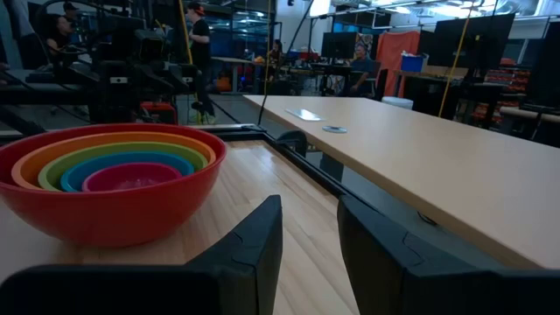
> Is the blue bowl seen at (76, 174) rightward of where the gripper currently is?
No.
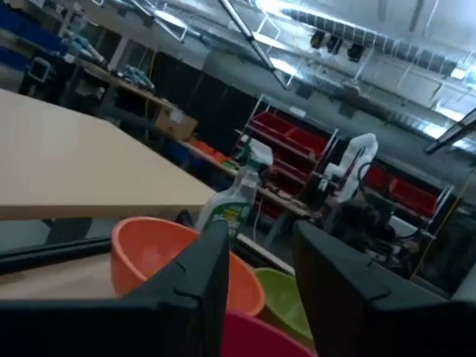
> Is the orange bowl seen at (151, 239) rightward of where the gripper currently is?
No.
